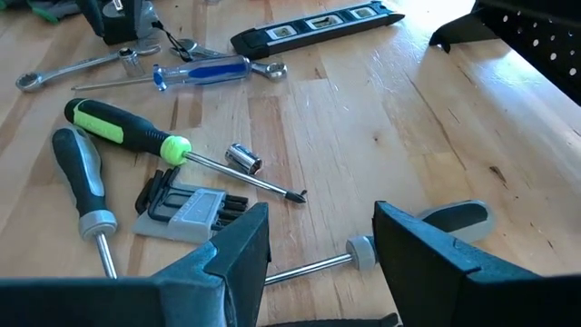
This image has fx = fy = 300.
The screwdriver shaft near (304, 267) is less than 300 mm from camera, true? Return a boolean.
true
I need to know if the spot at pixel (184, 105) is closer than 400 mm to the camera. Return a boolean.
true
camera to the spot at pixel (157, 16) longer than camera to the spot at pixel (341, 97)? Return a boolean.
true
